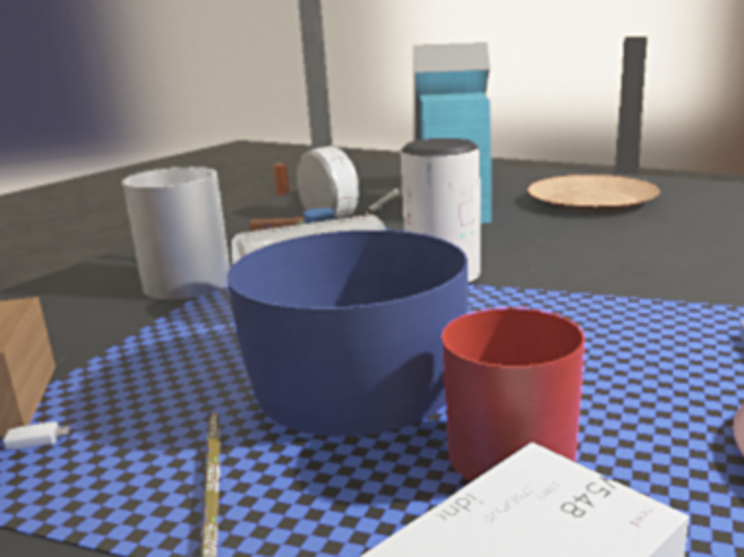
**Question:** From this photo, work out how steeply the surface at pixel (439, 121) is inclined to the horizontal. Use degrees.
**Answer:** 90 degrees

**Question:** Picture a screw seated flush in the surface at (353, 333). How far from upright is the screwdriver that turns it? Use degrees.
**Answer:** 89 degrees

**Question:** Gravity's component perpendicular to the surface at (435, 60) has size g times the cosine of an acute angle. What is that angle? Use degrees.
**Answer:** 49 degrees

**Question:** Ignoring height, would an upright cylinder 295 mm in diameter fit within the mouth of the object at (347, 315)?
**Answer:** Nope

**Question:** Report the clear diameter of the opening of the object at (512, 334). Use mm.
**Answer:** 70 mm

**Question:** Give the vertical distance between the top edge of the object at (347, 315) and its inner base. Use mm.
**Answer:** 77 mm

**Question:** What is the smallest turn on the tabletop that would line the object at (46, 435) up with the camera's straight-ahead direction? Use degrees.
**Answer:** 81 degrees

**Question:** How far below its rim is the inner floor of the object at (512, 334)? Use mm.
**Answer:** 68 mm

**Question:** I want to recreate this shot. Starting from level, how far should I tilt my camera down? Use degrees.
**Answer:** 20 degrees

